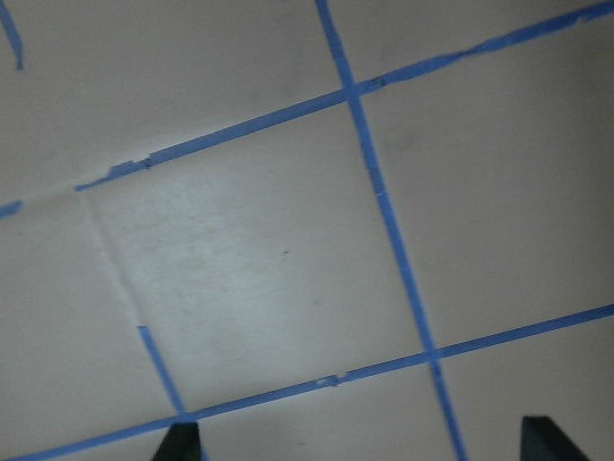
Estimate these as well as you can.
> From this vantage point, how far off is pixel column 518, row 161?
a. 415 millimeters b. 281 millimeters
a.
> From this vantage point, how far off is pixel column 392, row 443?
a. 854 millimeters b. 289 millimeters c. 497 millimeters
c.
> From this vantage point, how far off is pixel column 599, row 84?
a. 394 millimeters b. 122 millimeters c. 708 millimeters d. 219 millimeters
a.
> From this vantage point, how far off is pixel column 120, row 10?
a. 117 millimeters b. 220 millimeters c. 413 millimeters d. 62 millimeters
c.
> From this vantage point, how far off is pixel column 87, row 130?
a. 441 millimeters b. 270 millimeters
a.
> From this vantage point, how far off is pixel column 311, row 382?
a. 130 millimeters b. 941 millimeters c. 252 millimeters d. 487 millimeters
d.
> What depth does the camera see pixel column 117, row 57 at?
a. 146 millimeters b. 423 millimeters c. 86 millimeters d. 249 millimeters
b.
